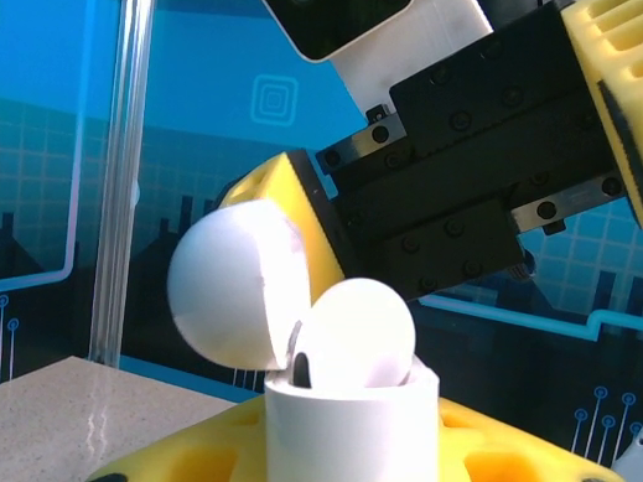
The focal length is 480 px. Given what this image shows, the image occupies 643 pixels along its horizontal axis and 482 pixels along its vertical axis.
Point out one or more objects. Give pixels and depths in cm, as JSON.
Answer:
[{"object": "earbud", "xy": [352, 336], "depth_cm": 5.9}]

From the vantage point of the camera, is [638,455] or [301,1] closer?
[301,1]

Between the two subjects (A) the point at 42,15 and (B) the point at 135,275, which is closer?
(A) the point at 42,15

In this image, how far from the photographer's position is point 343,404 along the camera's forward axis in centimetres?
4.9

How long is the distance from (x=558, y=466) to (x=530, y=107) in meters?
0.107

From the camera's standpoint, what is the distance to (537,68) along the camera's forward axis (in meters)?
0.134

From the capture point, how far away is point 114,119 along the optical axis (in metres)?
0.826

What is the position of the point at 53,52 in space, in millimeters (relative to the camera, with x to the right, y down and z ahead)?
(-382, -269, 707)

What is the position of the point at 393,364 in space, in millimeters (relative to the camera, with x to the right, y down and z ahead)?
(9, 15, 59)

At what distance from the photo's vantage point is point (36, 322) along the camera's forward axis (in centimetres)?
75.8

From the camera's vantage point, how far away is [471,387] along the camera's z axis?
709 millimetres

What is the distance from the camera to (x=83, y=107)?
77.4cm

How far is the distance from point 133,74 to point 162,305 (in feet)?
1.293

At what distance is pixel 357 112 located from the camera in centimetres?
73.6

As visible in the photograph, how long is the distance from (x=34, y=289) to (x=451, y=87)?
0.775 meters

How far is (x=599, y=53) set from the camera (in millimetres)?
81

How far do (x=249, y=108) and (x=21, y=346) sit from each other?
0.504 m

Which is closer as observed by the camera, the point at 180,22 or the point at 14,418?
the point at 14,418
